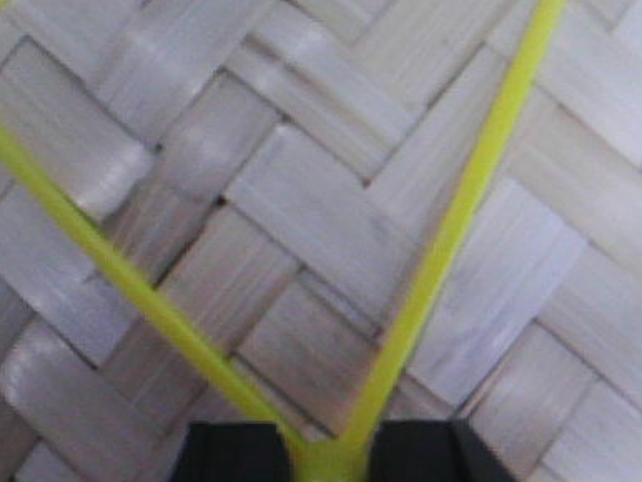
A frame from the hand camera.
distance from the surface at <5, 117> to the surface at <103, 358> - 5 centimetres
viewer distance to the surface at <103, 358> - 14 centimetres
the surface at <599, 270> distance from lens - 14 centimetres
